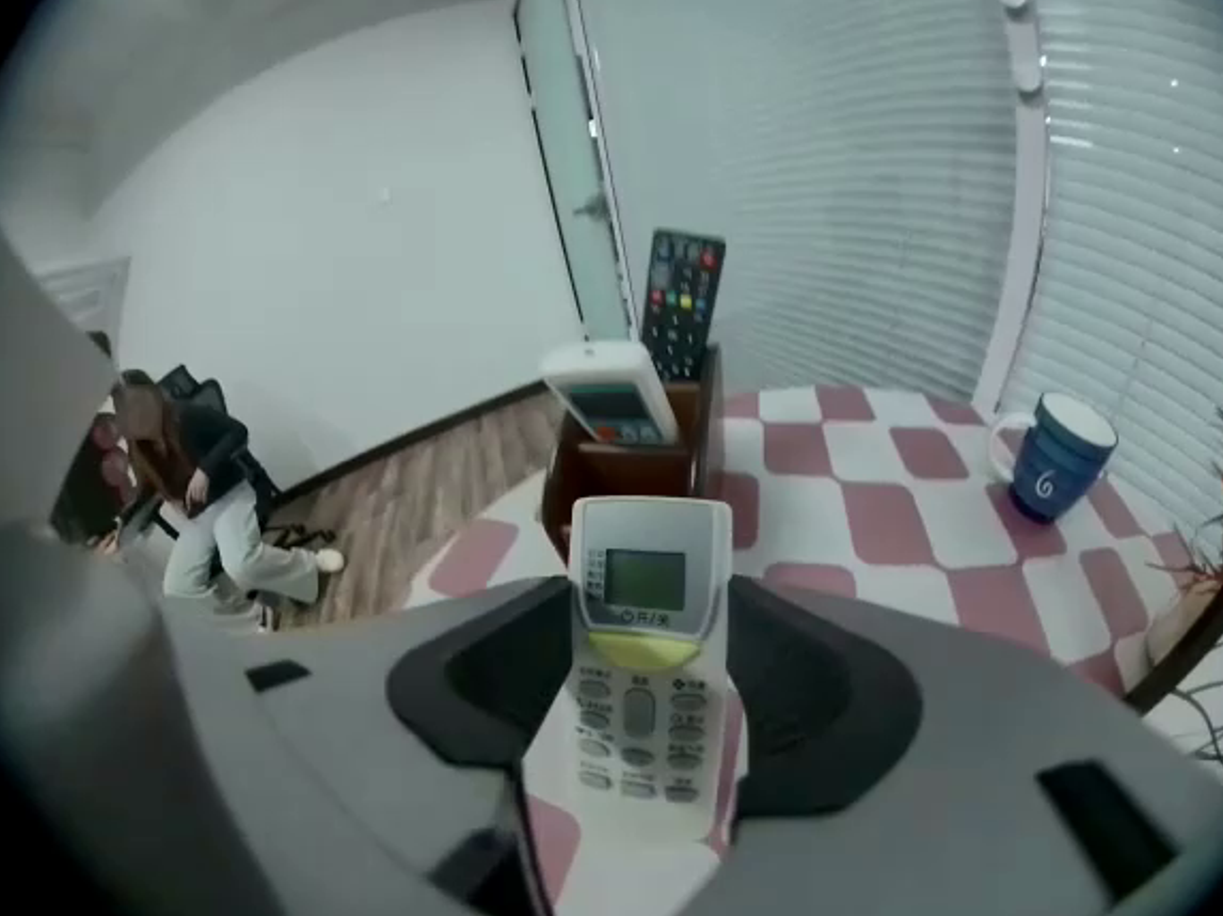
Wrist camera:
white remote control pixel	<643, 660>
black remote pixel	<684, 306>
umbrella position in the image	No umbrella visible.
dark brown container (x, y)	<588, 470>
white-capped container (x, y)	Not found.
